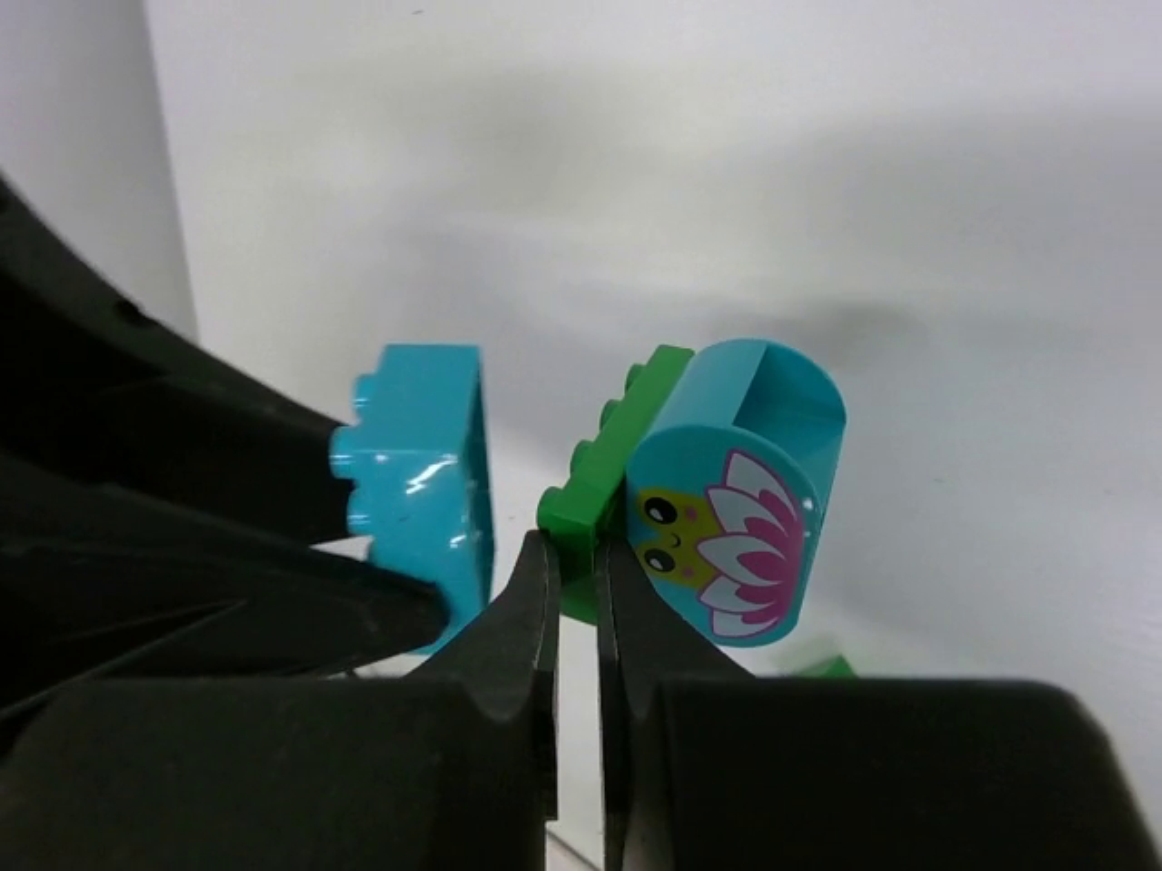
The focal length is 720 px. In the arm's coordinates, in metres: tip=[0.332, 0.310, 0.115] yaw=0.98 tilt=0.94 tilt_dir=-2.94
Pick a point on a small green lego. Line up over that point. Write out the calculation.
Small green lego: at (578, 512)
Where the gripper would land: (845, 440)
Offset right in the picture ≈ 0.009 m (as if seen from straight overhead; perspective puts the point's pixel left of the landing spot)
Offset up in the picture ≈ 0.013 m (as if seen from straight overhead; perspective puts the point's pixel below the landing spot)
Picture right, in the arm's axes = (cos(yaw), sin(yaw)) = (cos(0.98), sin(0.98)) = (0.557, 0.830)
Picture up, in the arm's axes = (-sin(yaw), cos(yaw)) = (-0.830, 0.557)
Move = offset right * picture right + offset up * picture up = 0.009 * (0.557, 0.830) + 0.013 * (-0.830, 0.557) = (-0.006, 0.015) m
Goal = tip + move = (0.332, 0.310) + (-0.006, 0.015) = (0.326, 0.325) m
Distance to move = sqrt((-0.006)^2 + 0.015^2) = 0.016 m
Lined up before the move (within 0.02 m)? 0.016 < 0.02, so yes
